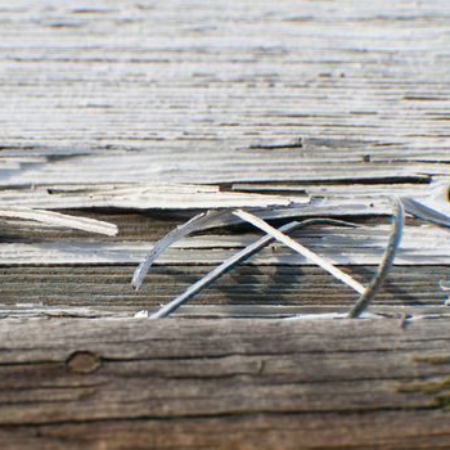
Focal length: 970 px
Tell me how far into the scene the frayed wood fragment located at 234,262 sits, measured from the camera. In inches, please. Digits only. 7.7
